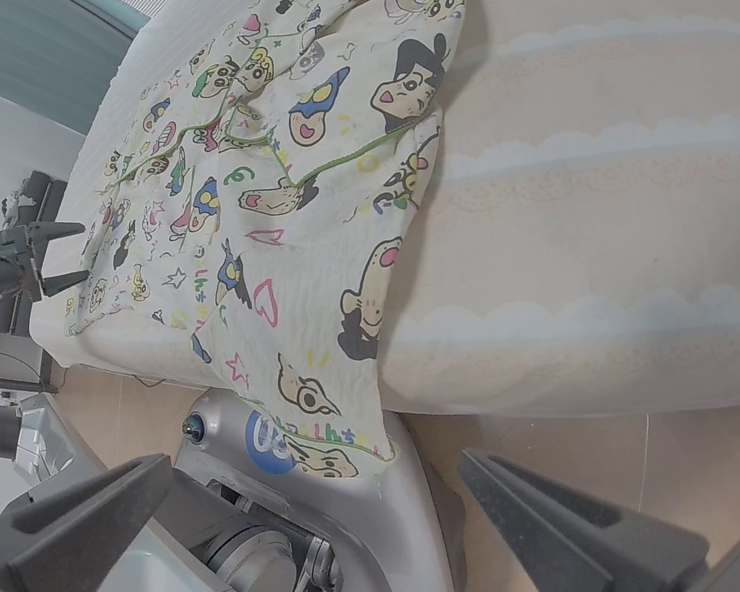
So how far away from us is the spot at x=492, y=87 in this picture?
It's 15.1 cm away.
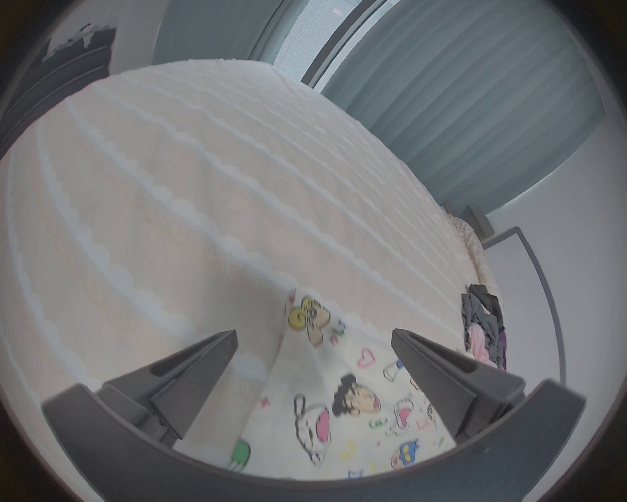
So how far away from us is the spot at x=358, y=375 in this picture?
It's 14.0 cm away.
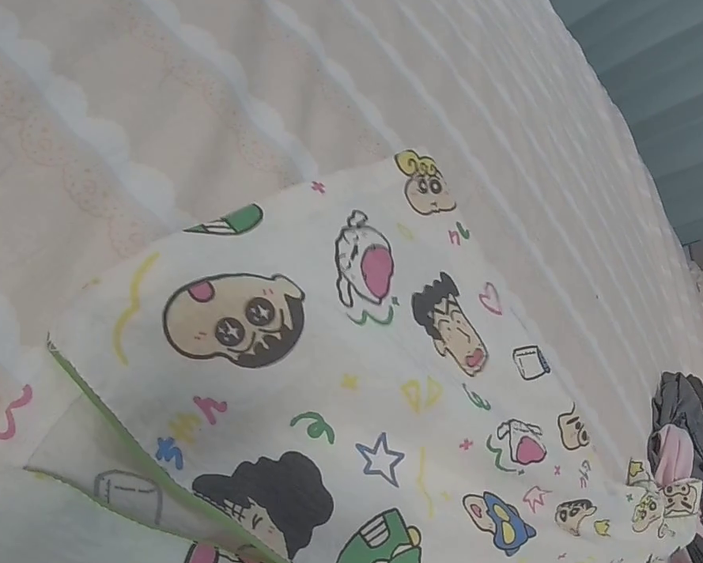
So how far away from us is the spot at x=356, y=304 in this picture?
It's 19.6 cm away.
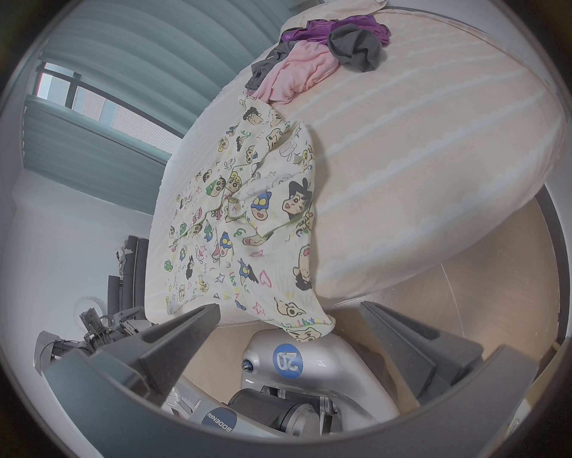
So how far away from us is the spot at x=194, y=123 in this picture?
It's 100.0 cm away.
